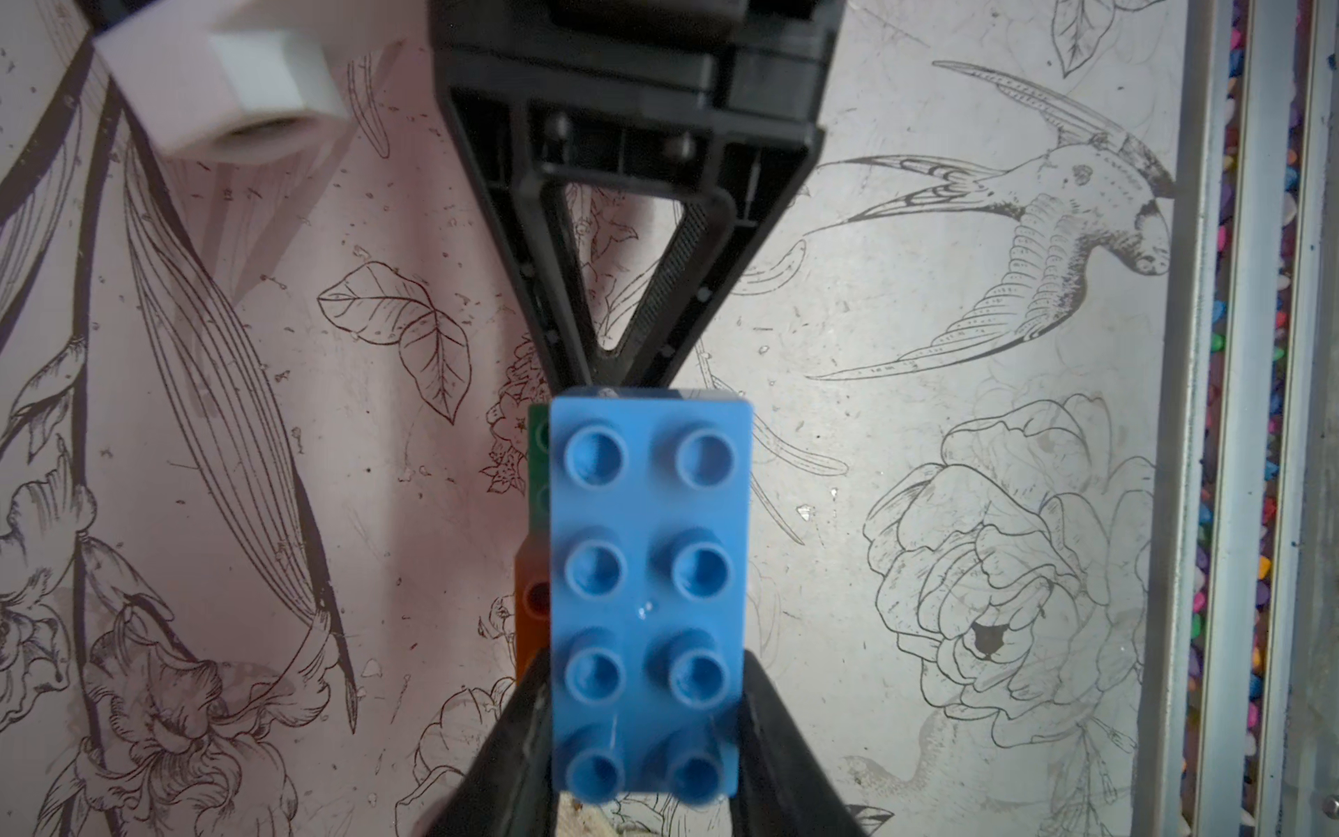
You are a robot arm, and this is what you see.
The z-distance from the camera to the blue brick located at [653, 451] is 8 centimeters.
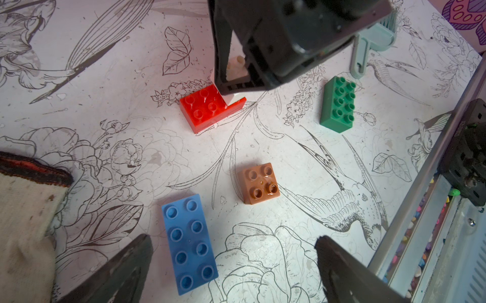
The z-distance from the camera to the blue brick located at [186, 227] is 14 centimeters.
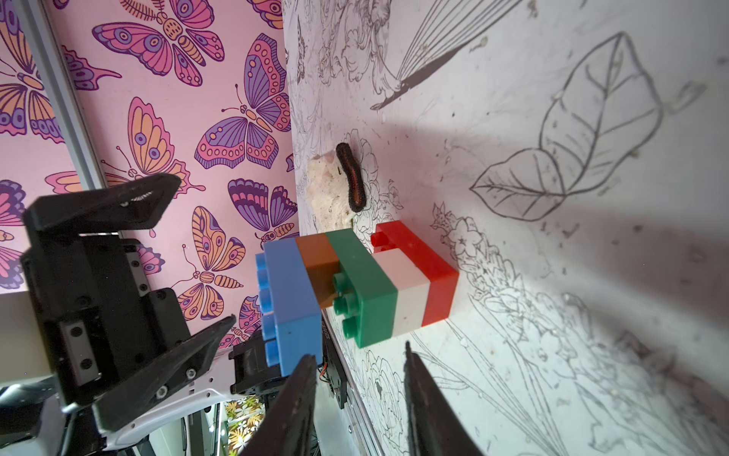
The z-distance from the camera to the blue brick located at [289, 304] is 11 centimeters.
